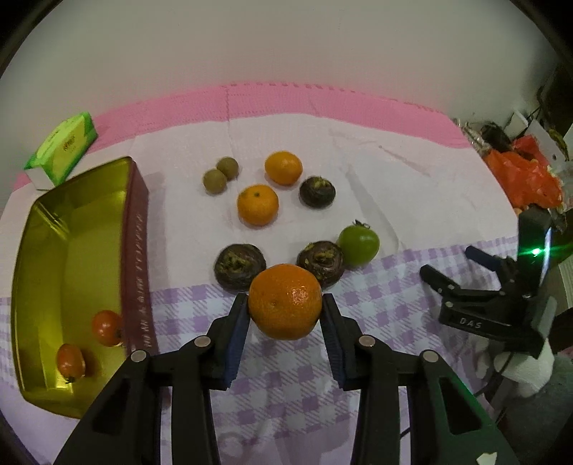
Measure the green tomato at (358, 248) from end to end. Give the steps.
Real size: about 3.6 cm
Edges: (343, 229), (369, 262)
Apparent size = sqrt((369 - 343)^2 + (262 - 229)^2) = 42 px
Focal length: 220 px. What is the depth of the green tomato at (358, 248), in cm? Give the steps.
Depth = focal length * real size / apparent size = 220 * 3.6 / 42 = 18.9 cm
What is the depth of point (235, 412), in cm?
12.6
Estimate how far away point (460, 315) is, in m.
0.129
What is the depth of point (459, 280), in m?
0.204
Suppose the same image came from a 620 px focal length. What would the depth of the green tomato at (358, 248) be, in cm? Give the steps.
Depth = focal length * real size / apparent size = 620 * 3.6 / 42 = 53.1 cm
